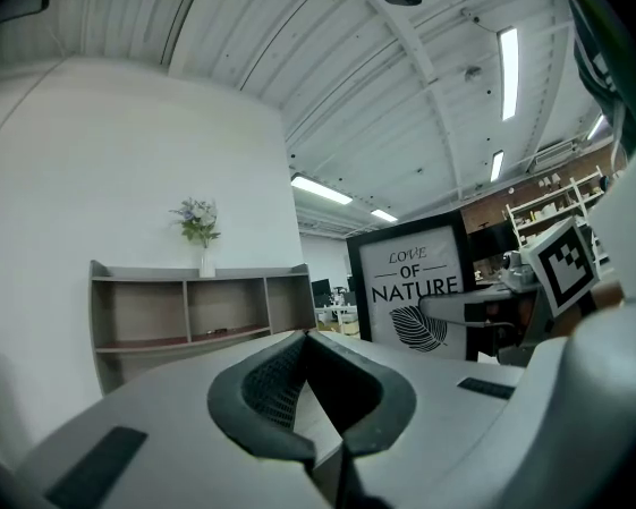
Input: Camera-to-spot at pixel (348, 175) range (cm)?
Output: 276.9 centimeters.
Input: Which sits in front relative to the camera, the spot at pixel (189, 192) or the spot at pixel (370, 321)?
Output: The spot at pixel (370, 321).
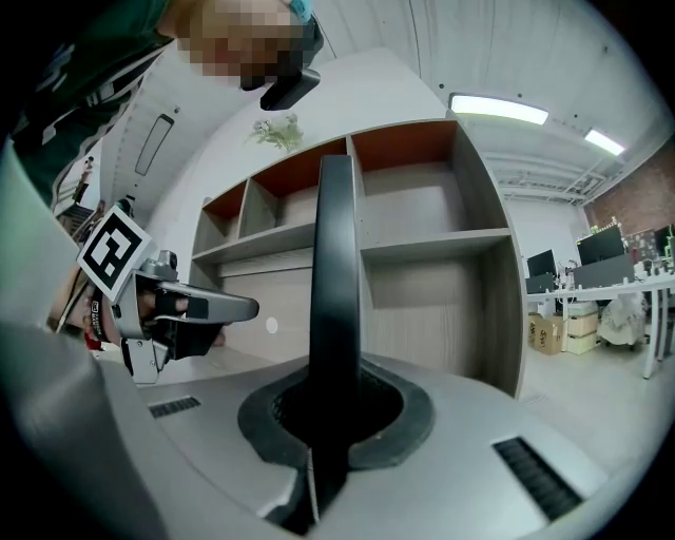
Input: Camera-to-spot at pixel (280, 237) range (cm)?
Output: 35.3 centimeters.
Input: Which sits in front relative to the camera, the spot at pixel (228, 335) or the spot at pixel (245, 214)?
Output: The spot at pixel (245, 214).
